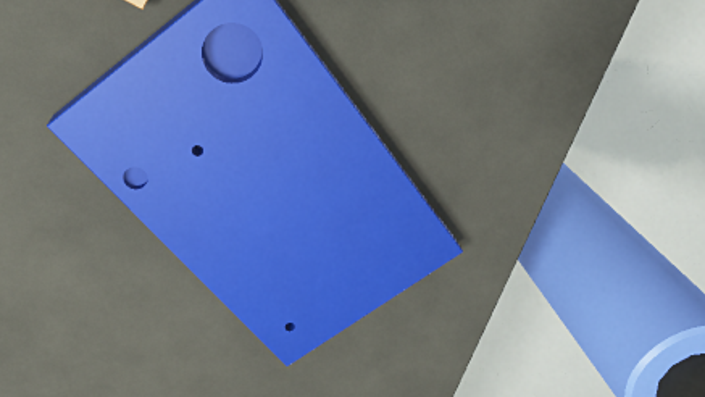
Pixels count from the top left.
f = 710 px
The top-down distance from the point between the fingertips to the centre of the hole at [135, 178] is 8 centimetres.
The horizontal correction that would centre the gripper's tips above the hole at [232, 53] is 2 centimetres.
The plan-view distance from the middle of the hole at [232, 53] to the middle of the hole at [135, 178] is 8 centimetres.
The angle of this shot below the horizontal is 62 degrees.
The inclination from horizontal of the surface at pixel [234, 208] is 0 degrees.
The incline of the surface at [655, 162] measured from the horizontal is 0 degrees.
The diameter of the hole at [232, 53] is 3 centimetres.
